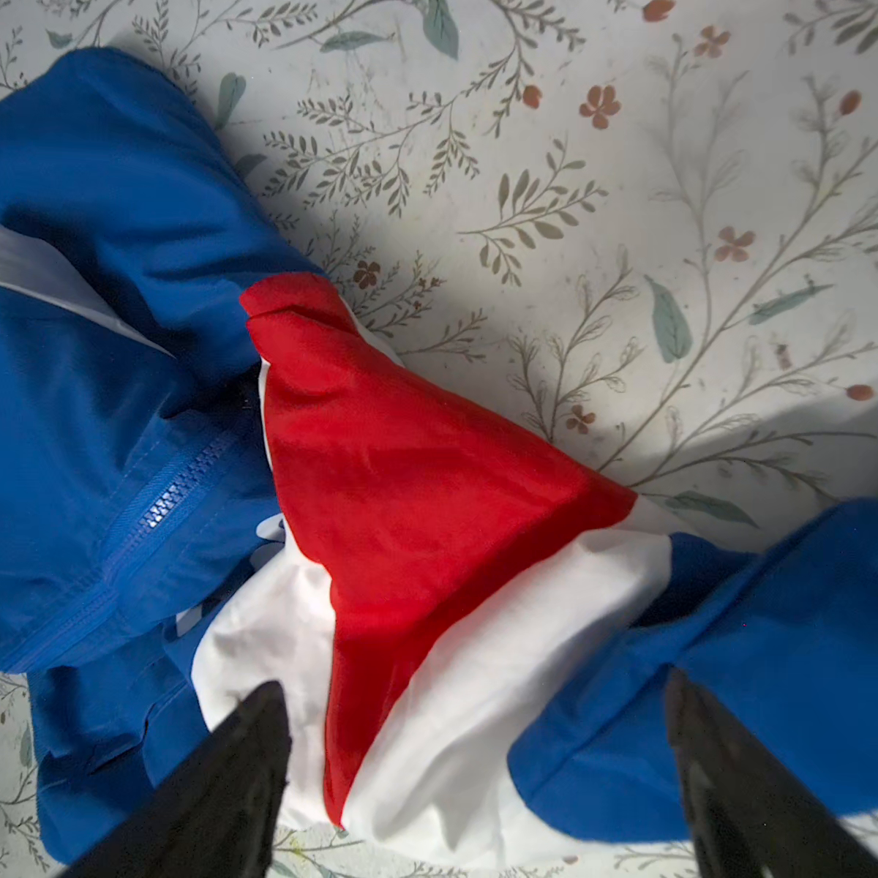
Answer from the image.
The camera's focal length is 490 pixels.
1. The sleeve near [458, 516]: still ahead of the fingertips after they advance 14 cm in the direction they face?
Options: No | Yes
No
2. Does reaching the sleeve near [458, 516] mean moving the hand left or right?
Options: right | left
left
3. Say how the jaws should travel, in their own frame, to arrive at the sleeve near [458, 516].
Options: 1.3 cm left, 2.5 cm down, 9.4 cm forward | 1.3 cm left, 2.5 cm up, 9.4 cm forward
1.3 cm left, 2.5 cm down, 9.4 cm forward
